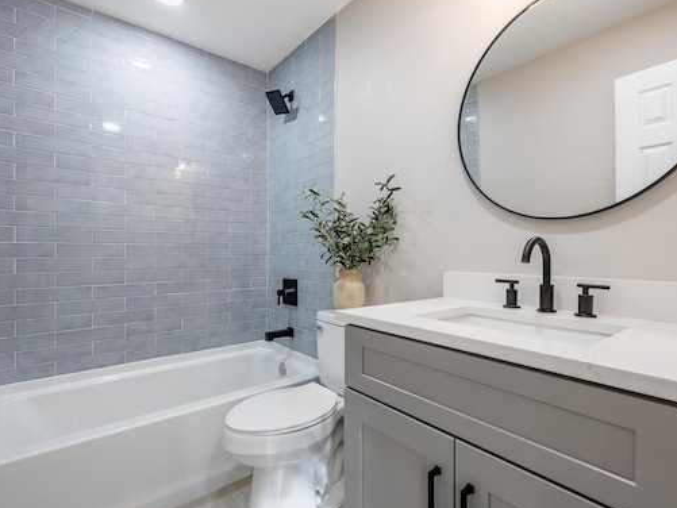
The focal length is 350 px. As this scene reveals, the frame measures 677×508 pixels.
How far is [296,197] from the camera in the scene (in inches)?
96.7

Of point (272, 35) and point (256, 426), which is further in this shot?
point (272, 35)

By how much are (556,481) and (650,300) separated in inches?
24.7

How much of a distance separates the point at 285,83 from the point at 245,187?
81 cm

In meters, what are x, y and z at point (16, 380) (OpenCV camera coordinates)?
(-1.69, 0.66, 1.87)

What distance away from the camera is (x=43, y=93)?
193 centimetres

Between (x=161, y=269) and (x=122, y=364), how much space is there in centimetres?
61

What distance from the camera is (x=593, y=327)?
96 cm

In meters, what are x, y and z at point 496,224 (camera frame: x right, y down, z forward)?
(0.61, -0.11, 1.34)

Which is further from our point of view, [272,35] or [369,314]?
[272,35]

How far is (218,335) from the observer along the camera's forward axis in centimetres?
251

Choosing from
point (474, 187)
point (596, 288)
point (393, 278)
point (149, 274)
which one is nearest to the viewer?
point (596, 288)

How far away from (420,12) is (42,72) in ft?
6.65

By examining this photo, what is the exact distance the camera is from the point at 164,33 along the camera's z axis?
2.26 m

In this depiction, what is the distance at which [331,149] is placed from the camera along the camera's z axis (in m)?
2.15

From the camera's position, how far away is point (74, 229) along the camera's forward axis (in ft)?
6.62

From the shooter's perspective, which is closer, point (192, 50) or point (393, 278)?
point (393, 278)

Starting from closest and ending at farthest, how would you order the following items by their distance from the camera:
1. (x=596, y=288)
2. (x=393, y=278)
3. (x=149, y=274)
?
1. (x=596, y=288)
2. (x=393, y=278)
3. (x=149, y=274)

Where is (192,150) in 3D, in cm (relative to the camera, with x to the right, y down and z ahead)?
(-99, -71, 239)

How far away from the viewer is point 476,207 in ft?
4.63

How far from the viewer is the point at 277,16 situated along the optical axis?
2.11 m

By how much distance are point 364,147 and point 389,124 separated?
0.21 meters

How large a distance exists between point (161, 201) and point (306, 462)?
5.79ft
